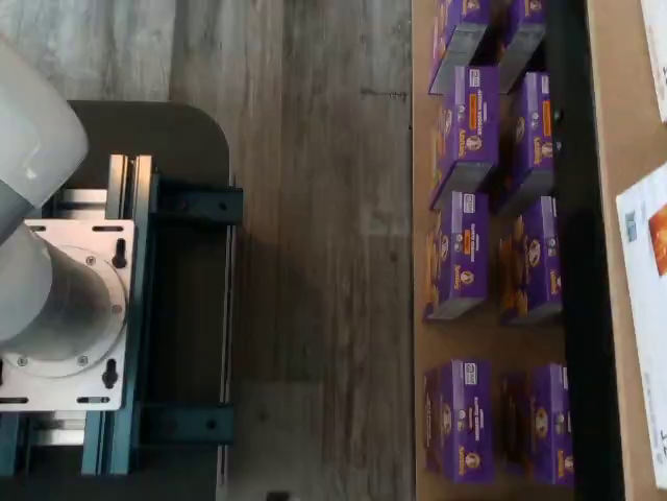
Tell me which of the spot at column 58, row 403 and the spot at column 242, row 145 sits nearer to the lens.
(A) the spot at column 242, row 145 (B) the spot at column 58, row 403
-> B
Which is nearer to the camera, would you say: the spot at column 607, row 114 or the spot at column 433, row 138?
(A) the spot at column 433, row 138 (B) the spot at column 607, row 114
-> B
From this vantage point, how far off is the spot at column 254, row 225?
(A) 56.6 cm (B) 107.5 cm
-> B
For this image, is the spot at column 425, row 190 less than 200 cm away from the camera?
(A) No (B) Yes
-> B
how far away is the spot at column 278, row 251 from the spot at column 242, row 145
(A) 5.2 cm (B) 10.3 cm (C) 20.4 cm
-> C
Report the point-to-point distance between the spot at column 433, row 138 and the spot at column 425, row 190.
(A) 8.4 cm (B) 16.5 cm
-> A
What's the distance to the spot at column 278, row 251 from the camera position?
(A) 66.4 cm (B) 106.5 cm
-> B
